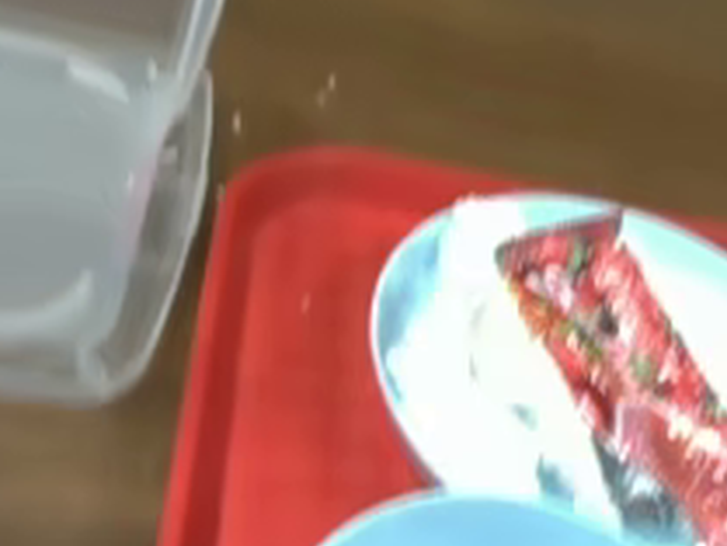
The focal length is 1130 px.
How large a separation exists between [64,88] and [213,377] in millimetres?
149

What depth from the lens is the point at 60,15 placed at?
0.464 metres

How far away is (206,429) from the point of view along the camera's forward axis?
34.6 centimetres

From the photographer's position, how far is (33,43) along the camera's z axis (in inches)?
18.32

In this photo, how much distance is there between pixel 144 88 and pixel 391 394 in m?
0.180

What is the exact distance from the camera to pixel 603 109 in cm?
55.6

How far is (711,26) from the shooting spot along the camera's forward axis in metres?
0.632

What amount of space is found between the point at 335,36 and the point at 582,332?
0.239 meters

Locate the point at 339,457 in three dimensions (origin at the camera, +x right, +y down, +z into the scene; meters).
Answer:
(-0.006, 0.056, 0.353)

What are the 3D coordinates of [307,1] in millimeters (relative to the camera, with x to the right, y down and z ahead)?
(-24, -131, 562)

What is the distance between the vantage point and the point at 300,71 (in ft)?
1.687

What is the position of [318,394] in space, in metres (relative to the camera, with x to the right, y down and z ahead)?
(-0.012, 0.039, 0.371)

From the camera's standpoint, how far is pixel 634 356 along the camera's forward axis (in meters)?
0.365

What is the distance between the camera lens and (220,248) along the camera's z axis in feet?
1.288

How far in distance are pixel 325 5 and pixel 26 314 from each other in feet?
0.848

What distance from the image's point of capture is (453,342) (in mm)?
358

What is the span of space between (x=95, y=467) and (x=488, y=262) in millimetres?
132

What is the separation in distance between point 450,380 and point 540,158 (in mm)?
186
